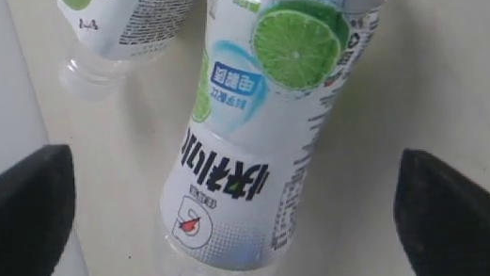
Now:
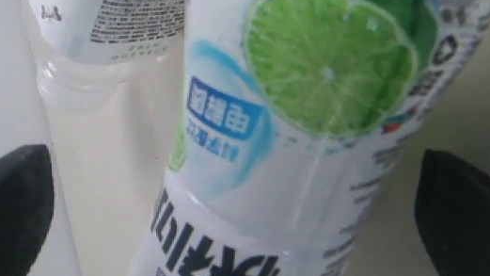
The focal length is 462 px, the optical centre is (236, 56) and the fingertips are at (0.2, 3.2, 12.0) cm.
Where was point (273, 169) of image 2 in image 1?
[266, 110]
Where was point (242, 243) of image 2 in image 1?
[247, 158]
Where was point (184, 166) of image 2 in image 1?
[209, 117]
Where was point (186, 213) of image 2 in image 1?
[211, 145]
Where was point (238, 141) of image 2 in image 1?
[246, 96]
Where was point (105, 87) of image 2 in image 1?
[116, 78]
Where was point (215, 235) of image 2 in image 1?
[231, 156]
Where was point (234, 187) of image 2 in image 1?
[243, 124]
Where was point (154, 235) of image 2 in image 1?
[185, 165]
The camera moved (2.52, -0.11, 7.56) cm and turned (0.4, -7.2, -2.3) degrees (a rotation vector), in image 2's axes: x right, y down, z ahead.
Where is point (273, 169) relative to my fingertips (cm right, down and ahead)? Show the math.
In image 1: (266, 110)
Lens distortion: small
With the camera's turn undone = (266, 110) rotated by (-0.4, 7.2, 2.3) degrees = (323, 117)
Shift in y = 117 - 169 = -52 px
Pixels from centre = 117 - 56 = 61 px
Depth = (focal length * move down - pixels from centre * move ahead) / shift = (462 * (-0.11) - 61 * 7.56) / (-52) = (-50.82 - 461.16) / (-52) = -511.98 / (-52) = 9.8 cm
Right of the camera = (x - centre x) * depth / focal length = (273 - 236) * 9.8 / 462 = 0.8 cm
Down from the camera = (y - centre y) * depth / focal length = (169 - 56) * 9.8 / 462 = 2.4 cm
From the fingertips = (right, down, depth) - fingertips = (0.8, 2.4, 9.8) - (0.2, 3.2, 12.0) = (0.6, -0.8, -2.2) cm
If I closed now, would that point be between the fingertips? maybe
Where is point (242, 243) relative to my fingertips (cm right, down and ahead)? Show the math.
In image 1: (247, 158)
Lens distortion: small
With the camera's turn undone = (247, 158) rotated by (-0.4, 7.2, 2.3) degrees = (301, 164)
Shift in y = 164 - 243 = -79 px
Pixels from centre = 164 - 56 = 108 px
Depth = (focal length * move down - pixels from centre * move ahead) / shift = (462 * (-0.11) - 108 * 7.56) / (-79) = (-50.82 - 816.48) / (-79) = -867.3 / (-79) = 11.0 cm
Right of the camera = (x - centre x) * depth / focal length = (242 - 236) * 11.0 / 462 = 0.1 cm
Down from the camera = (y - centre y) * depth / focal length = (243 - 56) * 11.0 / 462 = 4.5 cm
From the fingertips = (right, down, depth) - fingertips = (0.1, 4.5, 11.0) - (0.2, 3.2, 12.0) = (-0.1, 1.3, -1.0) cm
If I closed now, would that point be between the fingertips? yes
